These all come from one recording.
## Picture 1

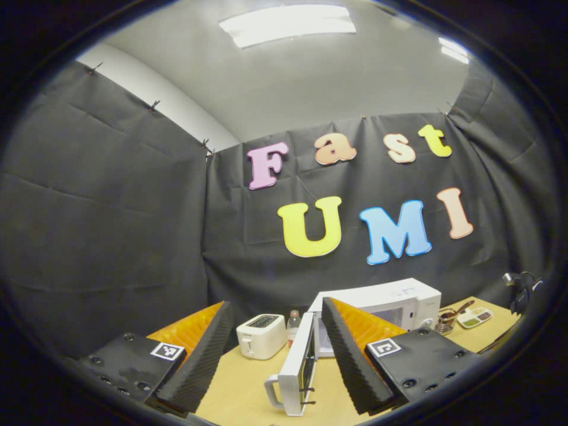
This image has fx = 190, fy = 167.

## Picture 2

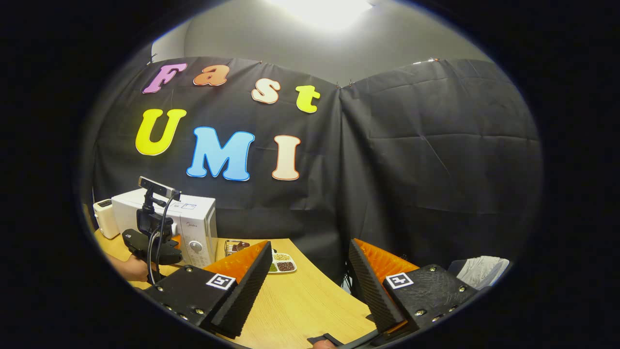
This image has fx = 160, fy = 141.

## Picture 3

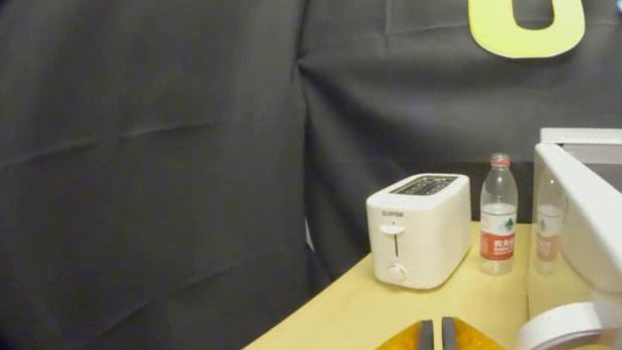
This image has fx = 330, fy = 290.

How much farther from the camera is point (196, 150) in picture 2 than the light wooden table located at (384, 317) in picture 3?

18.1 centimeters

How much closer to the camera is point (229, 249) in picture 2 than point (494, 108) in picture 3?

22.1 centimeters

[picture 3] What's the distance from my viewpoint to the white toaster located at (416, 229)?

47.4 centimeters

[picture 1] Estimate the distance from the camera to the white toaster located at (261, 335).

54.6 centimeters

